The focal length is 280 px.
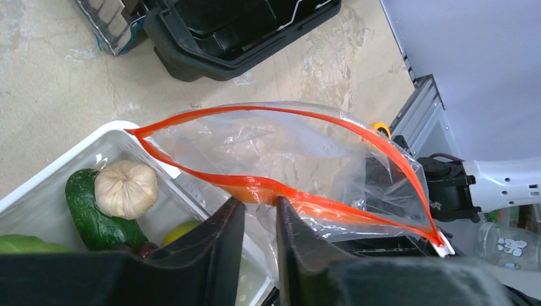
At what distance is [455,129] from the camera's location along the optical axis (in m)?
0.683

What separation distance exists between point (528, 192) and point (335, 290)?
448mm

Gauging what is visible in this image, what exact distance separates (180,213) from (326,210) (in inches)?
8.05

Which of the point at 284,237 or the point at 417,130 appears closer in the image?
the point at 284,237

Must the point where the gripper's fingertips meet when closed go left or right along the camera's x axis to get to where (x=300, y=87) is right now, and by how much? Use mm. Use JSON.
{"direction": "right", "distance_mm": 46}

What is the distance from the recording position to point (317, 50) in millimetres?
433

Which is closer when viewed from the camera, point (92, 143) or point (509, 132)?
point (92, 143)

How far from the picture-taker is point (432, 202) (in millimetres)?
391

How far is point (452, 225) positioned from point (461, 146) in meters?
0.203

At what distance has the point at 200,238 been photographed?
85 mm

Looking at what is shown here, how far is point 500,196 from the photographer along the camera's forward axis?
1.172 feet

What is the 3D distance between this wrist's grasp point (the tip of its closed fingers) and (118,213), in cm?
13.6

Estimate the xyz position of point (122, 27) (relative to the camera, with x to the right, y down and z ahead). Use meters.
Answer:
(-0.129, -0.108, 0.232)

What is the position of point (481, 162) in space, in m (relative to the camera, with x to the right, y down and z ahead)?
(0.293, 0.012, 0.385)

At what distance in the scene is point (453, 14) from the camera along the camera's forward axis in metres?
0.522

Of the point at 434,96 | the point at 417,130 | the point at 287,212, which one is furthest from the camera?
the point at 434,96

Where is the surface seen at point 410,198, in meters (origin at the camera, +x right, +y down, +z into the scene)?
(0.088, 0.029, 0.176)

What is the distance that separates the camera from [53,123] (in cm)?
24.5

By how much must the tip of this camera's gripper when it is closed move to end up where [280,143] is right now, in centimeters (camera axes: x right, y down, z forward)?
(1.1, -3.1, 2.7)

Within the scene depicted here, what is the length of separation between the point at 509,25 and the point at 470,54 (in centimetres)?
7.5

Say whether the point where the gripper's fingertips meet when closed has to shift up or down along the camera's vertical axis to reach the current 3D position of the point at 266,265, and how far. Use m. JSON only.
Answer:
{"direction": "down", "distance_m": 0.088}

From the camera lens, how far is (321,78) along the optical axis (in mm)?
436

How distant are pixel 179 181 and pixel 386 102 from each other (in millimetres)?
450

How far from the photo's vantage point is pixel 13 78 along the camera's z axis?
23.0 centimetres

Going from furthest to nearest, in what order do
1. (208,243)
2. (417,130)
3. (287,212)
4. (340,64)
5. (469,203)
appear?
(417,130)
(340,64)
(469,203)
(287,212)
(208,243)

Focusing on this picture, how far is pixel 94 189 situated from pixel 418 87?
0.643m

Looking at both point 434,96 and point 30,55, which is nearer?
point 30,55
